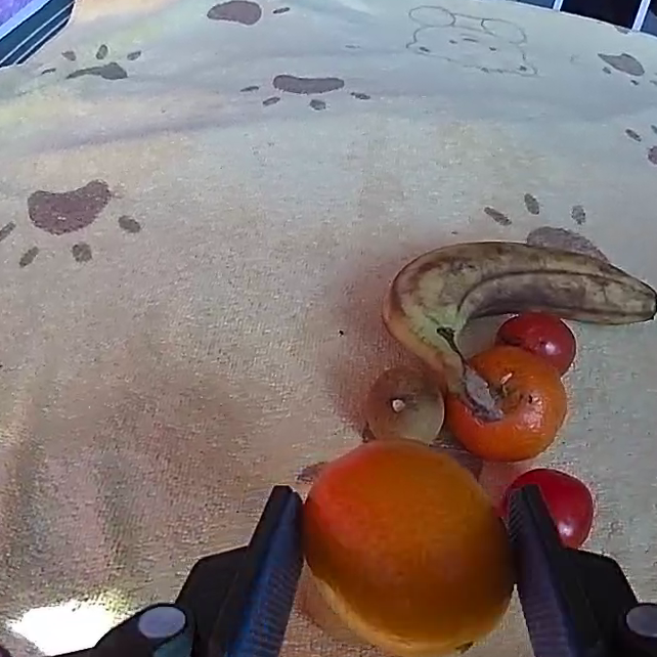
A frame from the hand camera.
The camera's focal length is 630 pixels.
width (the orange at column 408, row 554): 36 mm
